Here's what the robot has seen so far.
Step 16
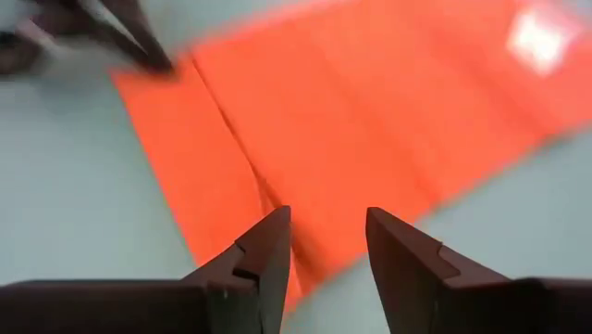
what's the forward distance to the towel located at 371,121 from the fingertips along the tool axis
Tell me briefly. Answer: Approx. 0.148 m.
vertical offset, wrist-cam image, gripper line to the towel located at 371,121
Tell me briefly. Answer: Should be 0.006 m up.
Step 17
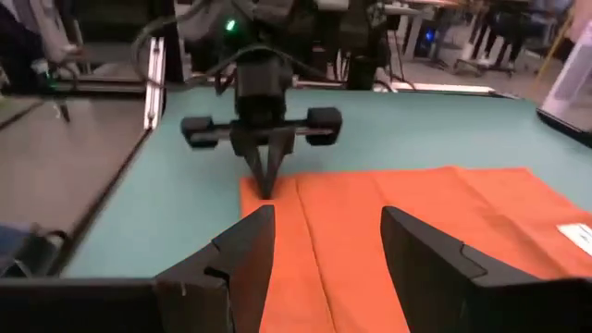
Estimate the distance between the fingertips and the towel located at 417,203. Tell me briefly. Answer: Estimated at 0.285 m.
